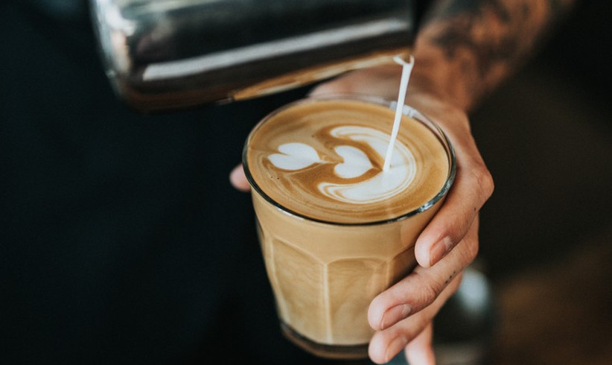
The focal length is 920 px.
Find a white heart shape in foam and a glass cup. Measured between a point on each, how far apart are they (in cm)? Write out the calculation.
White heart shape in foam: at (294, 156), depth ≈ 37.6 cm
Glass cup: at (336, 258), depth ≈ 35.1 cm
Gap in the image plane ≈ 4.2 cm
Depth gap = 37.6 − 35.1 = 2.5 cm
Straight-line distance = √(gap in the image plane² + depth gap²) = √(4.2² + 2.5²) = 4.9 cm
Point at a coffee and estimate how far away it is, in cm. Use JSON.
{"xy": [342, 212], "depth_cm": 34.4}
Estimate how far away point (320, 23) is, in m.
0.302
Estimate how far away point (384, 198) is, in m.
0.353
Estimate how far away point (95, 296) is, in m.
0.490
